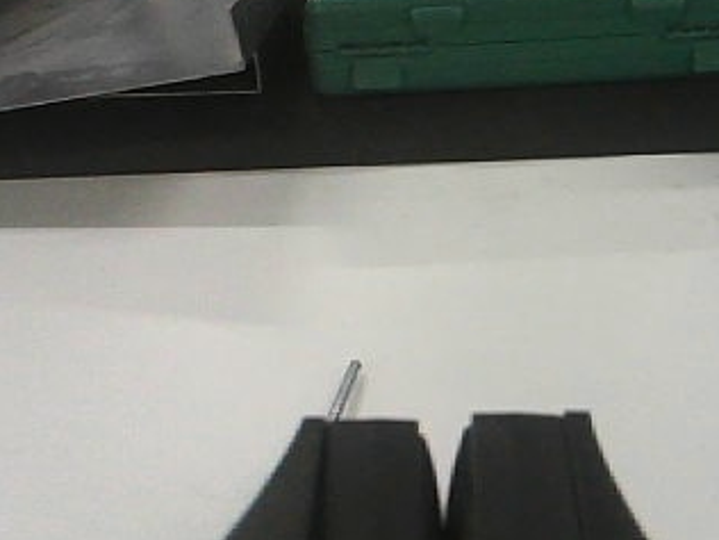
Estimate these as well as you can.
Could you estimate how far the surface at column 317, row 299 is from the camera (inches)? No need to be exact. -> approx. 25 in
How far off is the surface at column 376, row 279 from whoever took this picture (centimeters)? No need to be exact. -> approx. 64 cm
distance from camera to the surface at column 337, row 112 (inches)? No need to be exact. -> approx. 32 in
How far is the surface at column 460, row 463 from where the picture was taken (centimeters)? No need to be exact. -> approx. 10 cm
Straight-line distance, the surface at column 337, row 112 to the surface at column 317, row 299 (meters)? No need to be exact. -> approx. 0.22 m
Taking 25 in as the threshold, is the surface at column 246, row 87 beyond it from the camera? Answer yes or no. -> yes
